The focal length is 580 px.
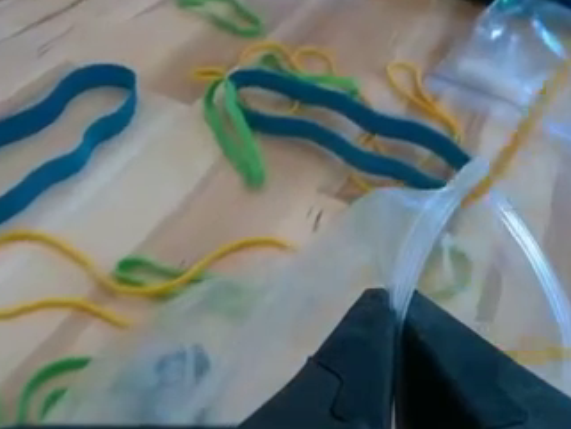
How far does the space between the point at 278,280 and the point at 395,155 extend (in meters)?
0.120

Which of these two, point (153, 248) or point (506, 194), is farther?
point (506, 194)

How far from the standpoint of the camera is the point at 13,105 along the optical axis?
0.332 meters

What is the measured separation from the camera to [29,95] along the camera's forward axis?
34.0 centimetres

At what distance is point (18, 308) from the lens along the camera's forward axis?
24.2 centimetres

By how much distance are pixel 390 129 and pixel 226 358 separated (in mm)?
179

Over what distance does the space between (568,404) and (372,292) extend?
4.4 cm

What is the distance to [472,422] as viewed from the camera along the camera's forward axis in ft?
0.195

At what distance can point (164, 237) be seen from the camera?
27.9cm

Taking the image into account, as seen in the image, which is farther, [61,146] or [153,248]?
[61,146]

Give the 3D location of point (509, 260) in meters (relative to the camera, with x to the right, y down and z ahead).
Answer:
(0.118, 0.024, 0.294)

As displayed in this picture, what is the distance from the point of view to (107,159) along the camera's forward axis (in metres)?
0.312

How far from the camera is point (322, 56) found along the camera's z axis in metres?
0.410

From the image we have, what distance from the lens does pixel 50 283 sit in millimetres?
254

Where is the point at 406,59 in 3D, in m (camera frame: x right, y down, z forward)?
(0.090, -0.115, 0.423)

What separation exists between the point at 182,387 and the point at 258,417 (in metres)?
0.176

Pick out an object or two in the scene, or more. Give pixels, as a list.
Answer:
- rubber bands (0,162)
- clear plastic bag (506,70)

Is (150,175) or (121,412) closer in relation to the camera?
(121,412)
